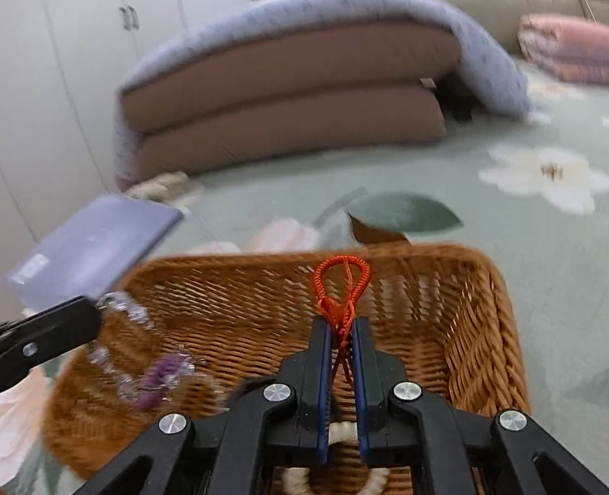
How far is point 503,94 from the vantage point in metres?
0.472

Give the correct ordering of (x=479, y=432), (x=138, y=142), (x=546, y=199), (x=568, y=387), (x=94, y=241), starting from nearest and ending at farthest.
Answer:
(x=479, y=432) < (x=568, y=387) < (x=546, y=199) < (x=94, y=241) < (x=138, y=142)

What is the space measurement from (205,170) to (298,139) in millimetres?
194

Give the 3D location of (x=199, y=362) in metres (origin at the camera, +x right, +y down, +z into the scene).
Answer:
(-0.081, 0.087, 0.242)

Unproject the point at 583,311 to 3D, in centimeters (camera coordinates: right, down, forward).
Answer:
(21.1, 5.1, 19.2)

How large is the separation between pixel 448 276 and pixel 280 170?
39.7 cm

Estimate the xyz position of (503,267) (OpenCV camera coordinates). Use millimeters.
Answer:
(170, 18, 256)

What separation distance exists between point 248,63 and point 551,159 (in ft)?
1.628

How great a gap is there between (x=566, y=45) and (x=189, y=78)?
1.048 m

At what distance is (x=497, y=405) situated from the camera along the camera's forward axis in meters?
0.119

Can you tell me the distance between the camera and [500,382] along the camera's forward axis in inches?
4.84

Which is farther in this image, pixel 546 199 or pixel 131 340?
pixel 546 199

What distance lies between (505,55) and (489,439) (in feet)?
1.998

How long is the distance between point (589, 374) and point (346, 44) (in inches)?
20.52

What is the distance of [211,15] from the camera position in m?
1.563

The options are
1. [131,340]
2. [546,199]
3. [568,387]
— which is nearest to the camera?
[568,387]

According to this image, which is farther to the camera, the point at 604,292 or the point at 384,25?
the point at 384,25

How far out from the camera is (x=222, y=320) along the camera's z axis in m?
0.270

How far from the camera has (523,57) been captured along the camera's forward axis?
1075 mm

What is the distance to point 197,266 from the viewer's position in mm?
260

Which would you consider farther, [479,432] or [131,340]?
[131,340]

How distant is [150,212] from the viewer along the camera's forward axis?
18.71 inches

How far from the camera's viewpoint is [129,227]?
0.447 meters
